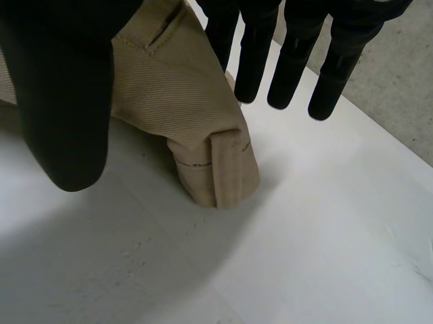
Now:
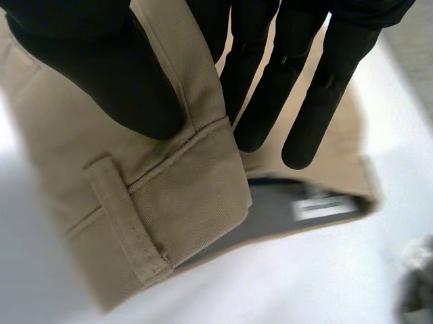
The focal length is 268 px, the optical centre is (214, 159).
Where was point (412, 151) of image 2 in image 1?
[378, 145]
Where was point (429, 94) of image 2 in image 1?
[364, 91]
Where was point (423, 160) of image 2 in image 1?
[391, 151]
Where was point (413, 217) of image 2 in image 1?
[419, 212]
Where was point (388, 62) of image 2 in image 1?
[315, 74]
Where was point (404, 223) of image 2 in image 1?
[416, 222]
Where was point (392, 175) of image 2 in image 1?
[376, 174]
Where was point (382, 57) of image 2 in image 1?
[309, 71]
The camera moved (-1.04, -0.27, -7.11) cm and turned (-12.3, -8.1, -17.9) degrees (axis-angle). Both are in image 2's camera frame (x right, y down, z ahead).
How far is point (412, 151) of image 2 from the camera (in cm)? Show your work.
Same point in image 1: (378, 145)
Lens distortion: small
With the camera's turn undone = (378, 145) rotated by (12.3, 8.1, 17.9) degrees = (443, 147)
Shift in x = 443 - 412 = 31 px
Pixels from centre = 443 - 214 = 229 px
Depth = (focal length * move right - pixels from centre * move ahead) / shift = (268 * (-1.04) - 229 * (-7.11)) / 31 = (-278.72 - (-1628.19)) / 31 = 1349.47 / 31 = 43.5 cm
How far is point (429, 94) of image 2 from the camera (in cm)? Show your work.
Same point in image 1: (364, 91)
Lens distortion: small
With the camera's turn undone = (364, 91) rotated by (12.3, 8.1, 17.9) degrees = (457, 82)
Shift in x = 457 - 429 = 28 px
Pixels from centre = 457 - 214 = 243 px
Depth = (focal length * move right - pixels from centre * move ahead) / shift = (268 * (-1.04) - 243 * (-7.11)) / 28 = (-278.72 - (-1727.73)) / 28 = 1449.01 / 28 = 51.8 cm
